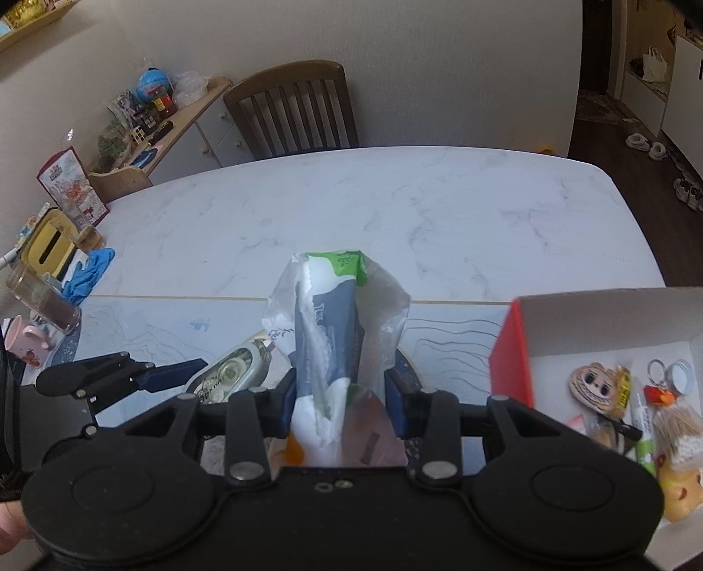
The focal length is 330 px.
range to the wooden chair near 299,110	102.0 centimetres
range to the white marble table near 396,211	41.6 centimetres
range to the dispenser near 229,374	21.0 centimetres
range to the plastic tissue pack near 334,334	10.5 centimetres
